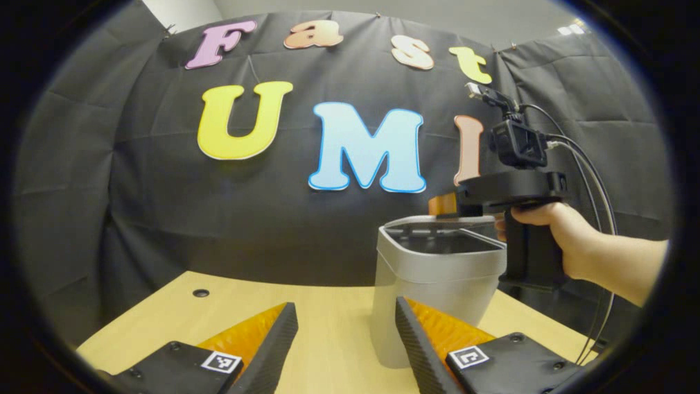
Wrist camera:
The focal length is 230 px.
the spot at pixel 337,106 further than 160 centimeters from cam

no

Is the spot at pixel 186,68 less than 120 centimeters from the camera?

yes

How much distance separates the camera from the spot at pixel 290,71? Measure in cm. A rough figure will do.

About 75 centimeters from the camera.

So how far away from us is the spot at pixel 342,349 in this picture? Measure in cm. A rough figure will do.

Around 42 centimeters.

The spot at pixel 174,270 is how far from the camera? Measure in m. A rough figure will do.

Its depth is about 0.69 meters.

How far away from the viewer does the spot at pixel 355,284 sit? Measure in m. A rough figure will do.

Depth: 0.79 meters.

